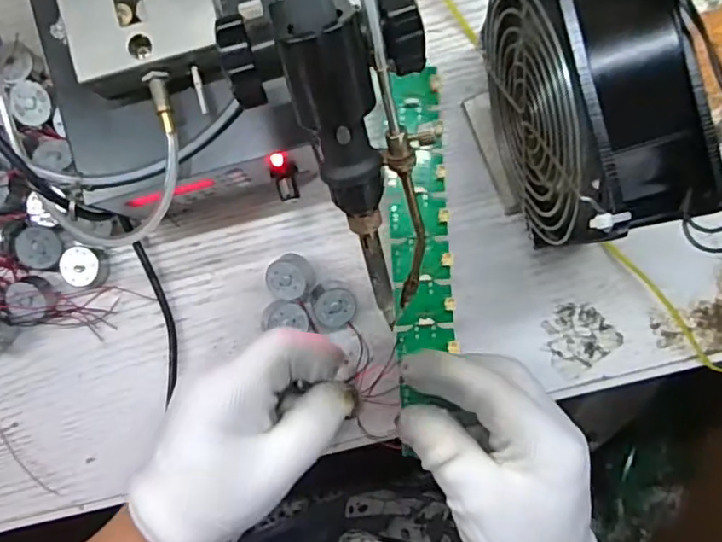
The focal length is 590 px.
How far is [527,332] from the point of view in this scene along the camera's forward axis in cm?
33.6

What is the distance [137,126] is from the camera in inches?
11.31

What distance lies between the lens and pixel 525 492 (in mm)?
264

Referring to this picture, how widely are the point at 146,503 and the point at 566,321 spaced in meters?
0.239

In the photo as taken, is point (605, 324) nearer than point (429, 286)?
No

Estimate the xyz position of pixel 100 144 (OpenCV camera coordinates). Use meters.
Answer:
(-0.124, -0.060, 0.278)

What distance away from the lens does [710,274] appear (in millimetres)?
335

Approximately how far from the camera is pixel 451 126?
34.3 centimetres

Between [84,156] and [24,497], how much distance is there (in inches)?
8.15

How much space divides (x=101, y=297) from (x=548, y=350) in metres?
0.258

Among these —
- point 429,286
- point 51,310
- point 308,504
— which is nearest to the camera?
point 429,286

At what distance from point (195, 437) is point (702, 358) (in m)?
0.273

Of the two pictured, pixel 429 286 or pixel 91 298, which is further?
pixel 91 298

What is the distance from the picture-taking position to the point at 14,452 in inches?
13.00

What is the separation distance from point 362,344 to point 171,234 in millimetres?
127

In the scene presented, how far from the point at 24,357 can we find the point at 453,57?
11.85 inches

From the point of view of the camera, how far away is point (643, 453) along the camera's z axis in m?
0.912

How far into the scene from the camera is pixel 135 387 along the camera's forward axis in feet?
1.109

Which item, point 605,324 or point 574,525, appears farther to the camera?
point 605,324

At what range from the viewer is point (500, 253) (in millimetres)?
337

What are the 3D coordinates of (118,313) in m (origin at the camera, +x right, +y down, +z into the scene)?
(-0.141, 0.025, 0.335)

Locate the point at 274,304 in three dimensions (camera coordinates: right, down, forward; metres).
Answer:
(-0.049, 0.019, 0.327)

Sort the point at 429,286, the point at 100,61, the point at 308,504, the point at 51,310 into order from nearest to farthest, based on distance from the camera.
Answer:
the point at 100,61 < the point at 429,286 < the point at 51,310 < the point at 308,504
